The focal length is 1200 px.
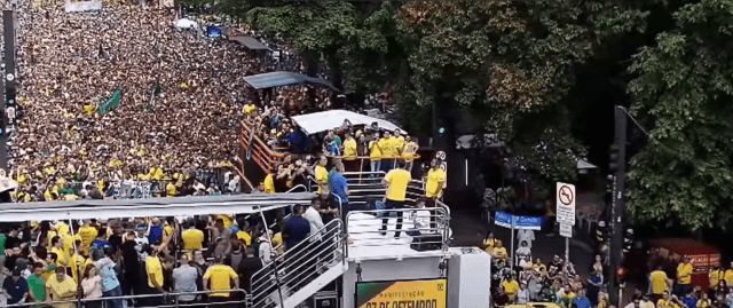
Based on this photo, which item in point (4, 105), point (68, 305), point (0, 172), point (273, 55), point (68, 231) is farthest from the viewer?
point (273, 55)

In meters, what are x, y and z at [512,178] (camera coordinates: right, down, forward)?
(4.24, 0.70, 34.88)

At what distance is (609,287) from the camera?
22.7m

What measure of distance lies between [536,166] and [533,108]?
2122mm

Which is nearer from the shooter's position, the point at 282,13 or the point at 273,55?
the point at 282,13

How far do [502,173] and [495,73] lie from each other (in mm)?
6179

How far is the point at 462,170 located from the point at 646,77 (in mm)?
11751

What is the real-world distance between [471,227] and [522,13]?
8021 millimetres

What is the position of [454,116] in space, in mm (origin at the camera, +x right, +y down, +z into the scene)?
(2611, -1126, 35812)

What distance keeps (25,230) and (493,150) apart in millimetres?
17784

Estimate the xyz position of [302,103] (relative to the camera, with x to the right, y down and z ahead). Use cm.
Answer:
(-218, -173, 4116)

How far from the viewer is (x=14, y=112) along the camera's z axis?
1318 inches

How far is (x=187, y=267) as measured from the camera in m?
17.3

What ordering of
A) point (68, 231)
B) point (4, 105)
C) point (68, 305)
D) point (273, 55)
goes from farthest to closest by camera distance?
point (273, 55), point (4, 105), point (68, 231), point (68, 305)

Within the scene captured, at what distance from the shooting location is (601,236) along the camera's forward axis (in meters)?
25.7

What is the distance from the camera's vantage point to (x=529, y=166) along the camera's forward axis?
30.7m

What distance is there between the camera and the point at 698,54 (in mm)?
24969

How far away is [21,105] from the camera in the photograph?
4700 cm

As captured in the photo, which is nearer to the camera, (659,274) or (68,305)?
(68,305)

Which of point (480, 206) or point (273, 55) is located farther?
point (273, 55)

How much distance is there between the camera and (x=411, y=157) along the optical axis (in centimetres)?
2447

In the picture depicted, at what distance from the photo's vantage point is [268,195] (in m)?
18.5

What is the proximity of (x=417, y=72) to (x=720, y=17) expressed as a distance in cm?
969
